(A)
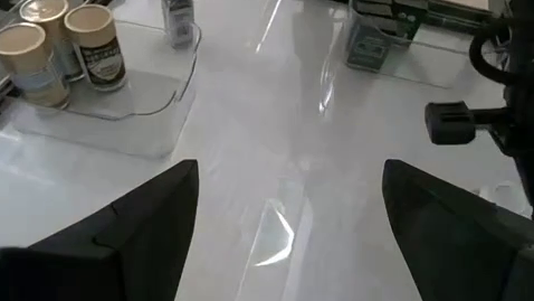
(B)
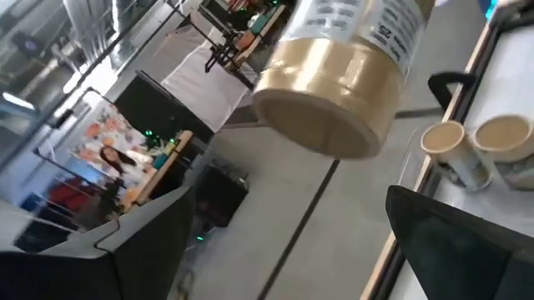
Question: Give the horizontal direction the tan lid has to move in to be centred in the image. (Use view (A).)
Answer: right

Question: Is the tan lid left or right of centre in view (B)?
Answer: right

